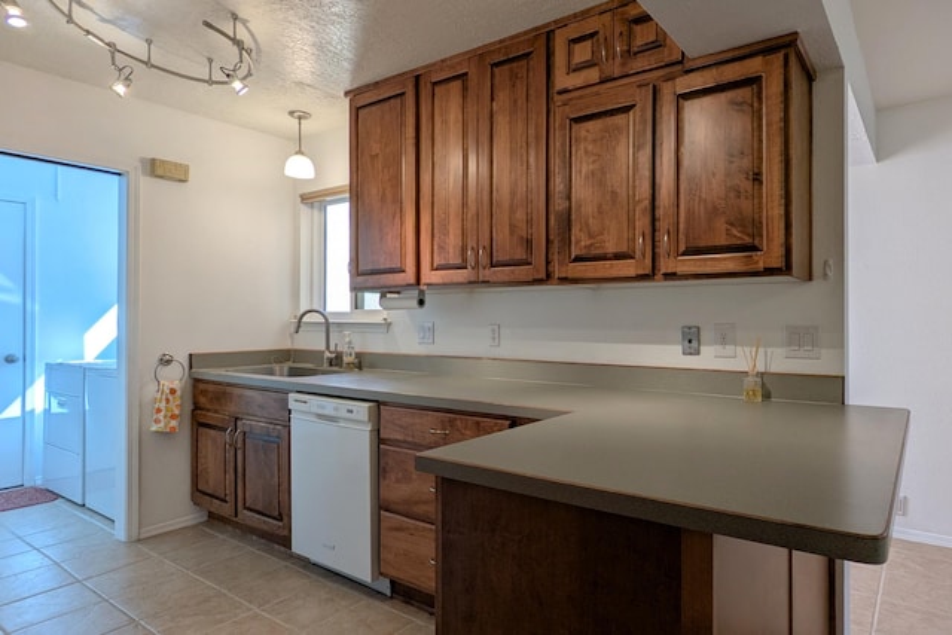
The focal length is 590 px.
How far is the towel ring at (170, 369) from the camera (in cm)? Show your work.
Endpoints: (168, 353), (168, 382)
Actual size ≈ 15.8 cm
Size in the image = 382 - 353 = 29 px
Distance from the camera = focal length * actual size / size in the image = 590 * 15.8 / 29 = 321.4 cm
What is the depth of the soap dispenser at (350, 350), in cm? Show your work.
Endpoints: (349, 331), (349, 368)
Actual size ≈ 21.6 cm
Size in the image = 368 - 331 = 37 px
Distance from the camera = focal length * actual size / size in the image = 590 * 21.6 / 37 = 344.4 cm
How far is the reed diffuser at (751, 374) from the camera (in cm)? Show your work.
Endpoints: (756, 340), (756, 402)
Actual size ≈ 21.5 cm
Size in the image = 402 - 340 = 62 px
Distance from the camera = focal length * actual size / size in the image = 590 * 21.5 / 62 = 204.6 cm
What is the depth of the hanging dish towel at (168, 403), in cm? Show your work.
Endpoints: (170, 380), (163, 433)
Actual size ≈ 28.3 cm
Size in the image = sqrt((170 - 163)^2 + (433 - 380)^2) = 53 px
Distance from the camera = focal length * actual size / size in the image = 590 * 28.3 / 53 = 315.0 cm
